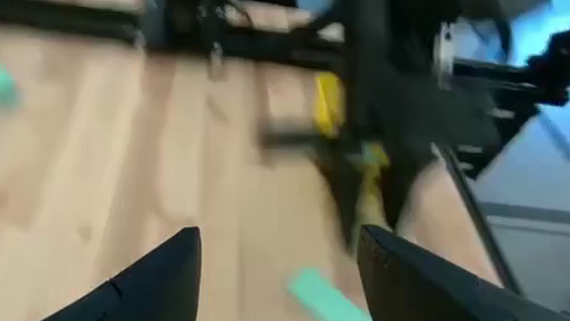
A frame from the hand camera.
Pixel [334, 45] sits 69.0 centimetres from the camera.
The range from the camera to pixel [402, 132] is 31.2 centimetres.
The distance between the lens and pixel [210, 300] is 36.0 centimetres.
